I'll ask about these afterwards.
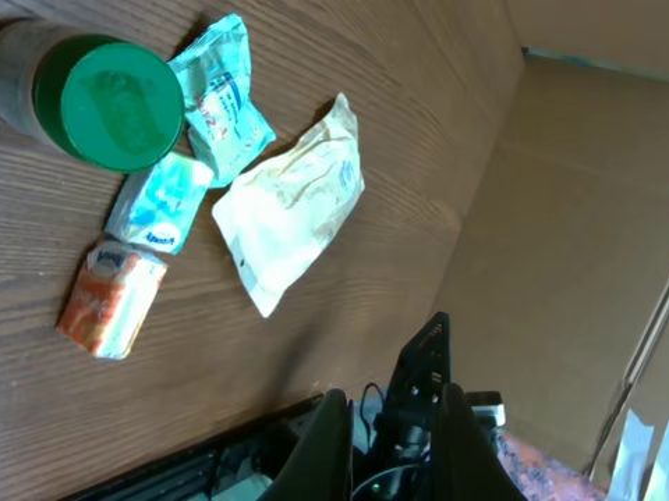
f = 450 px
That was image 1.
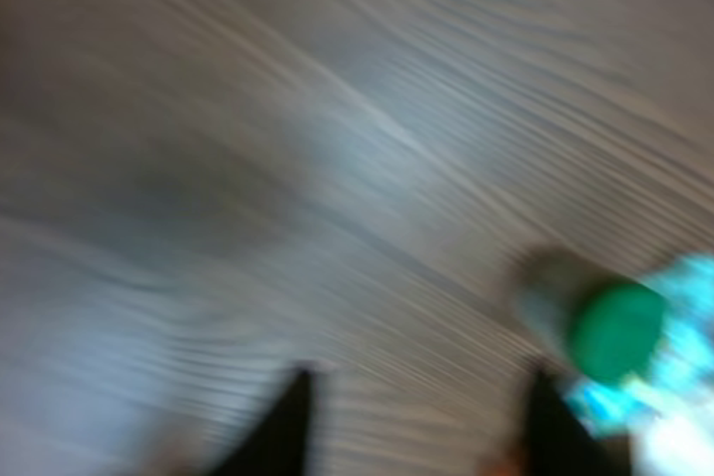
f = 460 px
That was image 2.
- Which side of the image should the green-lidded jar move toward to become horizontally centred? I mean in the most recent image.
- left
